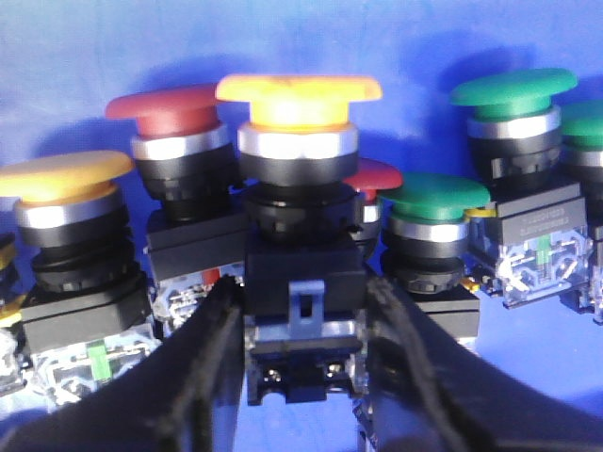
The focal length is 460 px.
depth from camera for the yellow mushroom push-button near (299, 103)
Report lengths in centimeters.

10.4 cm

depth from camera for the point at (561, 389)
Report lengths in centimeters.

21.1 cm

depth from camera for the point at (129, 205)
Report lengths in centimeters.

16.5 cm

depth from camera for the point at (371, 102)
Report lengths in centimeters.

17.5 cm

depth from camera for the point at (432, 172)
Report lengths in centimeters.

18.5 cm

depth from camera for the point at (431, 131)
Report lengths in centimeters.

18.2 cm

